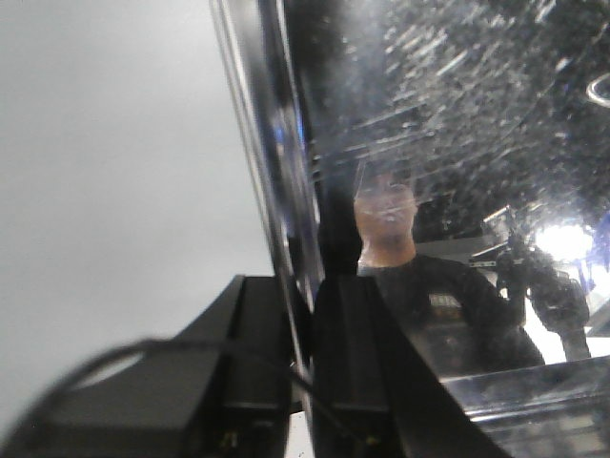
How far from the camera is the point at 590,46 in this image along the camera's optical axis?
13.6 centimetres

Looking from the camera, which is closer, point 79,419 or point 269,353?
point 79,419

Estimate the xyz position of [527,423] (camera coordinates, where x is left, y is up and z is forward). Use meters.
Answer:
(-0.088, -0.080, 0.177)

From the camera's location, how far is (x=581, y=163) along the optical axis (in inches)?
5.76

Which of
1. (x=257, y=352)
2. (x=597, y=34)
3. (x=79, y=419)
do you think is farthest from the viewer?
(x=597, y=34)

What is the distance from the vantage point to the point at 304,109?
14.2 centimetres

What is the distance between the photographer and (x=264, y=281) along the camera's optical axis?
10.8 cm

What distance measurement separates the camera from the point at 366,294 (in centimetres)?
10.2

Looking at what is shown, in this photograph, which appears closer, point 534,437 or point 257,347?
point 257,347

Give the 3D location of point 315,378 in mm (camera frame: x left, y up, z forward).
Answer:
(-4, -29, 80)

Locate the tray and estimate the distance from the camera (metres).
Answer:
(438, 114), 0.140 metres

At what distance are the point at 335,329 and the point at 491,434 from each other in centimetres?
12.6

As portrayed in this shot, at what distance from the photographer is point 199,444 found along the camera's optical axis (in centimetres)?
5.9

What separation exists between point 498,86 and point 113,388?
129 millimetres

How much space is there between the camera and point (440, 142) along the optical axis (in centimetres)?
14.2

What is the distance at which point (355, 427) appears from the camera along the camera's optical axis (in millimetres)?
70

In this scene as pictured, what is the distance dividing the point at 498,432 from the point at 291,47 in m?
0.157

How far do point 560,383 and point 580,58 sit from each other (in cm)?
11.4
